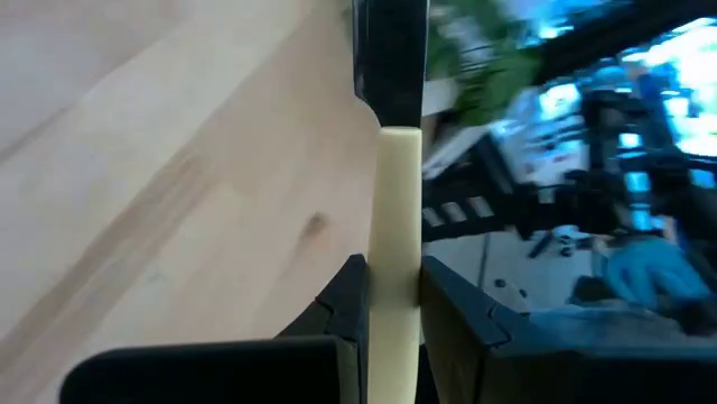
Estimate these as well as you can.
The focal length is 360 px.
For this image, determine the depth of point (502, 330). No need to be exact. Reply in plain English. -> 6 centimetres from the camera.
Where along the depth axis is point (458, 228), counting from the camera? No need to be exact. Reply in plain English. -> 60 centimetres.
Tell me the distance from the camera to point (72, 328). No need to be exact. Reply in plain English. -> About 15 centimetres from the camera.
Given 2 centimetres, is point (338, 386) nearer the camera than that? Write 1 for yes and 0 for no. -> 0
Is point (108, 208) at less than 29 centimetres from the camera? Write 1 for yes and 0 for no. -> 1
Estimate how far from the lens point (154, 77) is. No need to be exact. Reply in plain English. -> 20 centimetres.
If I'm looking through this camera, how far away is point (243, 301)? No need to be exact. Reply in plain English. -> It's roughly 21 centimetres from the lens.
